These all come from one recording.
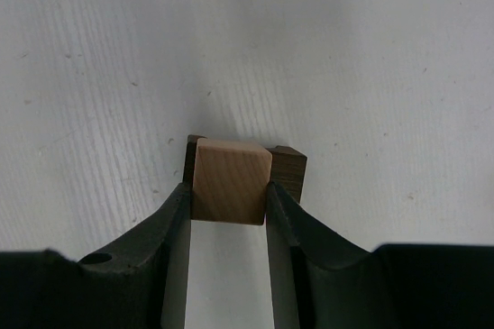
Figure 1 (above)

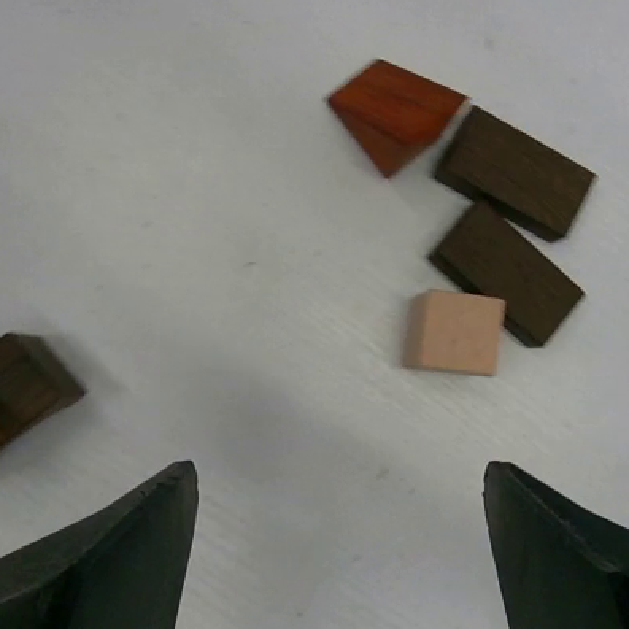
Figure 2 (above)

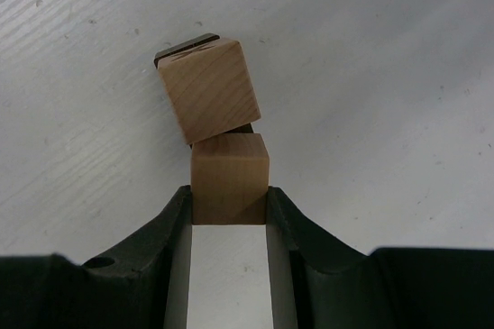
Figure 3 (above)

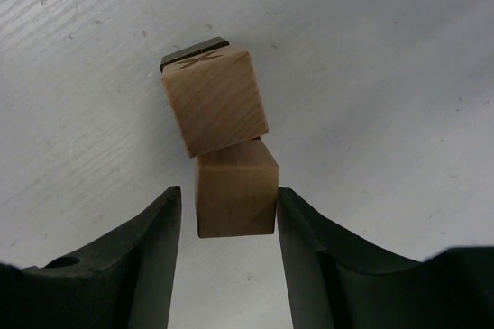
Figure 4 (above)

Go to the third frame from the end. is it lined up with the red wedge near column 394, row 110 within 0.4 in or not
nope
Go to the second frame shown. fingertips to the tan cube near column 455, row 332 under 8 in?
yep
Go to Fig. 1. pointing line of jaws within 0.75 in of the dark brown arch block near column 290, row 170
nope
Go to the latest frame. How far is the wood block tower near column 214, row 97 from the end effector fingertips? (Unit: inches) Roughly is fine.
roughly 2 in
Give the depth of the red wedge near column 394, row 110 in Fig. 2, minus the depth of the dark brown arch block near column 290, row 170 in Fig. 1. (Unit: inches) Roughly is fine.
2 in
